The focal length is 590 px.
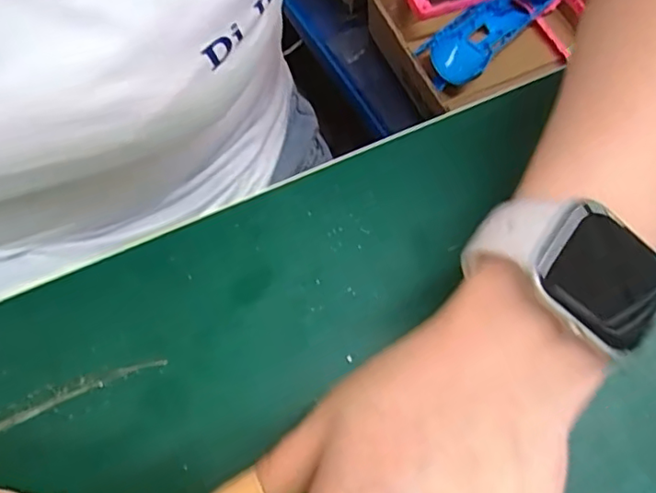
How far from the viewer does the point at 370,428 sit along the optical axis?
0.610 feet

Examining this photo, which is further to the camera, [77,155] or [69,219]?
[69,219]

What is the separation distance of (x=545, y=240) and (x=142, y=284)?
190 mm

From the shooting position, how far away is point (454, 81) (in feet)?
1.75

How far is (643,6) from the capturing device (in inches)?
8.73

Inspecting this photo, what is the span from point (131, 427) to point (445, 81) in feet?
1.31

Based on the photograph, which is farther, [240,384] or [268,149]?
[268,149]

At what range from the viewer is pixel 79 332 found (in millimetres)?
277

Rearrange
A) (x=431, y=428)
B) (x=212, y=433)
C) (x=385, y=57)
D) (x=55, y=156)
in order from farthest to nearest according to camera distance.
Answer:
1. (x=385, y=57)
2. (x=212, y=433)
3. (x=55, y=156)
4. (x=431, y=428)

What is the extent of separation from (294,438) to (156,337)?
9.6 centimetres

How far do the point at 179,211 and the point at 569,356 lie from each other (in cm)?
22.6

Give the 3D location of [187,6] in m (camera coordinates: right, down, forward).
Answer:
(-0.046, -0.079, 0.196)

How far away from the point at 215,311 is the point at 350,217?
82mm

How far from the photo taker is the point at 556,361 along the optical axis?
0.18 metres

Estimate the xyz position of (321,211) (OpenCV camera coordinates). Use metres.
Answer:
(-0.003, -0.018, 0.304)

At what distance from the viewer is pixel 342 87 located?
55.5 cm

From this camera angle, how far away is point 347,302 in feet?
0.94

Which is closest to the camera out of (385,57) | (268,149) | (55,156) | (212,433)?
(55,156)

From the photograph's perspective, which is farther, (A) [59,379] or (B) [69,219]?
(B) [69,219]

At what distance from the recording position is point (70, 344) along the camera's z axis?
0.903 feet

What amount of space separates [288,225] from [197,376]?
0.08 meters

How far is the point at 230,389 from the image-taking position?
270mm

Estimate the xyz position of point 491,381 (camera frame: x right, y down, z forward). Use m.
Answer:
(0.052, 0.042, 0.183)
